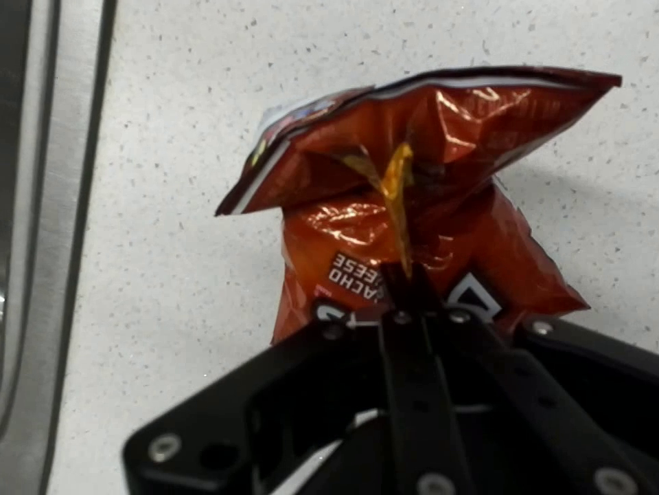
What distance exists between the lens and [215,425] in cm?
8.9

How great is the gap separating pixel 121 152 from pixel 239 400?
0.757 ft

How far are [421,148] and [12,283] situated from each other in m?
0.303

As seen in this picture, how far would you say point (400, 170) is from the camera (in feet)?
0.455

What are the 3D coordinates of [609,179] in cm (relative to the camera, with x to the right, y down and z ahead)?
(14.0, -3.4, 25.7)

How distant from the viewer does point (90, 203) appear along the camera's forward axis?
297 millimetres

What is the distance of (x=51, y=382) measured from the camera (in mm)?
341

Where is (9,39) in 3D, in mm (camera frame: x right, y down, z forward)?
(-264, -171, 401)

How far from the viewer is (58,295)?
1.042 ft

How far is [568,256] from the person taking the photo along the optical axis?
271 millimetres

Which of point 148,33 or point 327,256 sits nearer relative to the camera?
point 327,256

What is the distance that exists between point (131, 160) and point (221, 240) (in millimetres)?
69

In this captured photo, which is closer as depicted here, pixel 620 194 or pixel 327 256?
pixel 327 256

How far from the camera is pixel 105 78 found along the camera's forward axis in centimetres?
27.2

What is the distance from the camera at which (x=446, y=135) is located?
134 millimetres

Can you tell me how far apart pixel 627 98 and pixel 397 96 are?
0.549ft

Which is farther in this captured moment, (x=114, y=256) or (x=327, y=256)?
(x=114, y=256)

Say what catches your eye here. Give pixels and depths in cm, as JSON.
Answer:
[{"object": "orange packet", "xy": [430, 207], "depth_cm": 15.1}]
